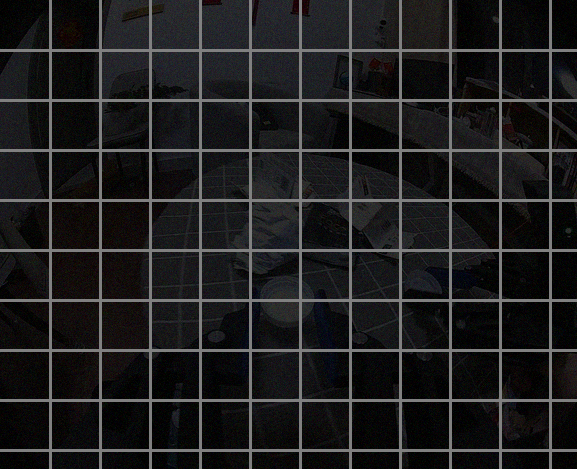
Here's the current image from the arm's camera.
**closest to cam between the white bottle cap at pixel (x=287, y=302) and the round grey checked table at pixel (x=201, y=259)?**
white bottle cap

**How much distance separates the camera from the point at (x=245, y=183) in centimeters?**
29.7

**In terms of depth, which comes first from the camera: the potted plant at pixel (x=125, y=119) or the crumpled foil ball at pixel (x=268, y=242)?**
crumpled foil ball

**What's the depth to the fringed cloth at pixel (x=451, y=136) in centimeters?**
65.0

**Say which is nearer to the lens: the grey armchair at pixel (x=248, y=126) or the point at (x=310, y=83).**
grey armchair at pixel (x=248, y=126)

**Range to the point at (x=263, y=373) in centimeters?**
11.5

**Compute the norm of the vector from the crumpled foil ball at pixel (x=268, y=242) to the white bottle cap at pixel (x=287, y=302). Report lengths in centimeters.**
5.5

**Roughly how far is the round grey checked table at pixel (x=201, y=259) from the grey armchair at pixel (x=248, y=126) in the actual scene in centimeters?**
72.9

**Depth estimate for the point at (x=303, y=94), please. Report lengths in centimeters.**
140.7

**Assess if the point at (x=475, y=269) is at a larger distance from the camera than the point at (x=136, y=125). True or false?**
false

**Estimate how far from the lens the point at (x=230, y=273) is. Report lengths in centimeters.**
17.3

